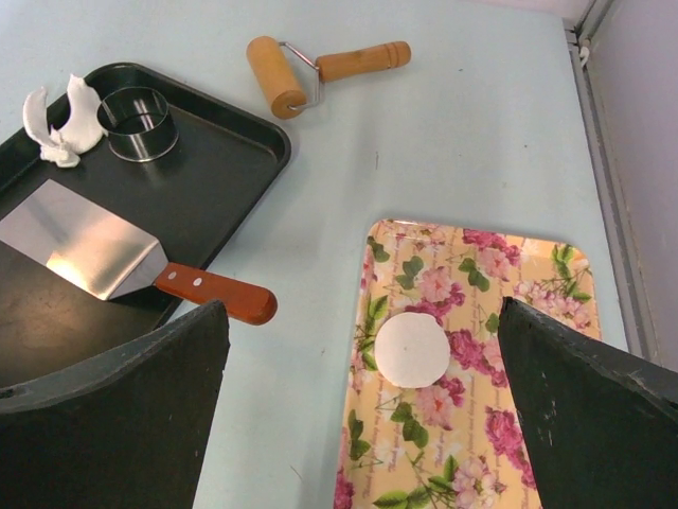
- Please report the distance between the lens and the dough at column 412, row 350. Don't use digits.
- thirty-eight centimetres
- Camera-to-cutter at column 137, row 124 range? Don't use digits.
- fifty centimetres
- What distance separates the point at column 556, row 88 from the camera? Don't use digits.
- fifty-six centimetres
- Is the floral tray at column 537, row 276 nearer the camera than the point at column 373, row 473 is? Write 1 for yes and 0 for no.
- 0
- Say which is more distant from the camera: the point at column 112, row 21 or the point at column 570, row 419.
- the point at column 112, row 21
